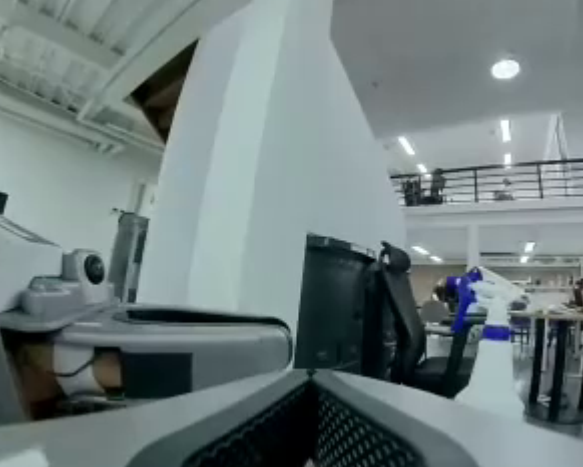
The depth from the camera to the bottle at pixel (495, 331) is 28 cm.
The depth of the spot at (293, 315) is 81 cm.
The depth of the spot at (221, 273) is 70 cm.
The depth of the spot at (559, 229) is 431 cm.
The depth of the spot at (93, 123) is 298 cm.
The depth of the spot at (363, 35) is 486 cm.
